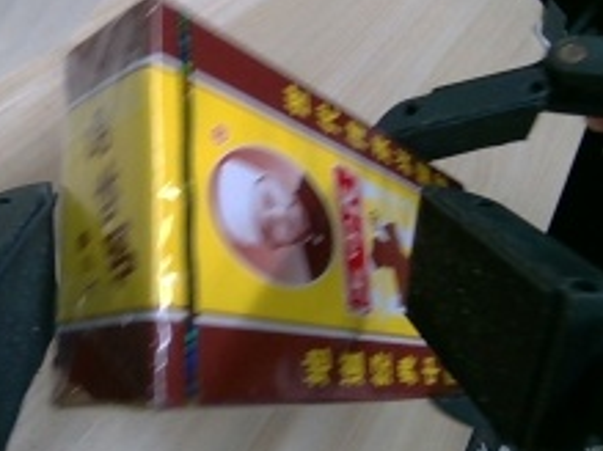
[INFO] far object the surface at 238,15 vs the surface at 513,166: The surface at 513,166
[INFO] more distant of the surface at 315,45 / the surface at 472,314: The surface at 315,45
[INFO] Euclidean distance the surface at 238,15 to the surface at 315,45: 4.2 centimeters
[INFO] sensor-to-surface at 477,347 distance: 9.1 centimeters
